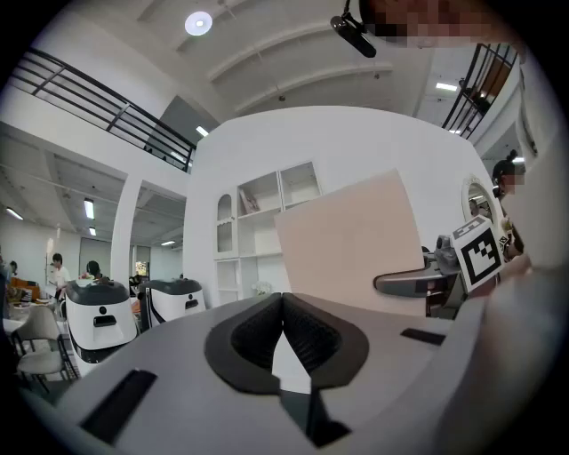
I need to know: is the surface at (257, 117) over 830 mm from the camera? Yes
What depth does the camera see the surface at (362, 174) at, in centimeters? Approximately 95.1 cm
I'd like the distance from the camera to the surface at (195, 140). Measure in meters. Approximately 3.278 m
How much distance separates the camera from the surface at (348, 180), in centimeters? Approximately 98.5 cm
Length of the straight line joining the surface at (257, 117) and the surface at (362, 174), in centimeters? Approximately 163.1 cm
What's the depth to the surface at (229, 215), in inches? Approximately 41.5 in
